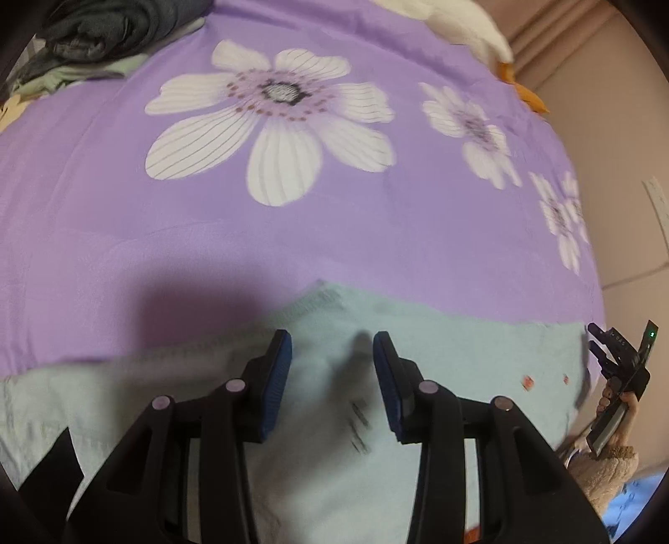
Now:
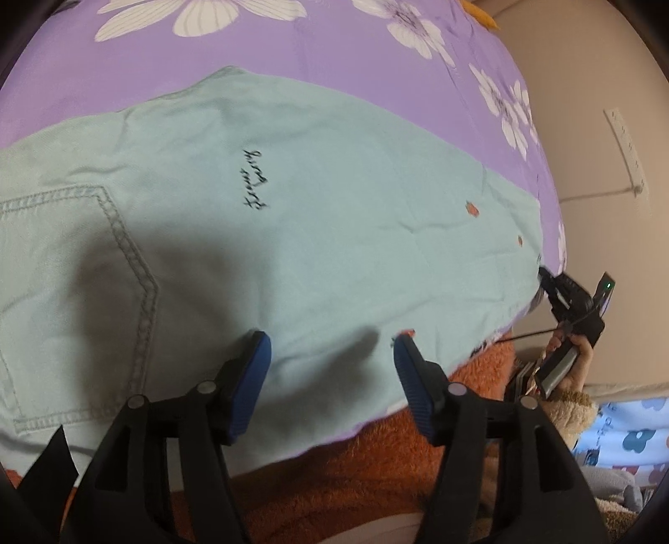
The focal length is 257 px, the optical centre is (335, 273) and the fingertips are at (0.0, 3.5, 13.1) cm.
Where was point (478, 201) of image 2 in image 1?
[534, 370]
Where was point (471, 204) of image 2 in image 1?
[528, 377]
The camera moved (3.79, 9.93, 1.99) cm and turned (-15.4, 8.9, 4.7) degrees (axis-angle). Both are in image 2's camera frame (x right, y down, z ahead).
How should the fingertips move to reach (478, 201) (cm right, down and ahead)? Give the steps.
In image 1: (534, 370)
Lens distortion: too large to triangulate
Estimated depth ≈ 22.9 cm
Right of the camera ≈ 14.8 cm
Down from the camera ≈ -7.4 cm
Offset = (right, down, depth) - fingertips = (14.8, -7.4, 22.9) - (0.0, 3.5, 13.1) = (14.8, -10.9, 9.8) cm
Between the fingers? no
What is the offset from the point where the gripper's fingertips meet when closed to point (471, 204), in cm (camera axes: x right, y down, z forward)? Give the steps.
In image 1: (528, 377)
Lens distortion: too large to triangulate
Estimated depth ≈ 22.0 cm
Right of the camera ≈ 13.3 cm
Down from the camera ≈ -6.8 cm
Offset = (right, down, depth) - fingertips = (13.3, -6.8, 22.0) - (0.0, 3.5, 13.1) = (13.3, -10.3, 8.9) cm
Between the fingers? no
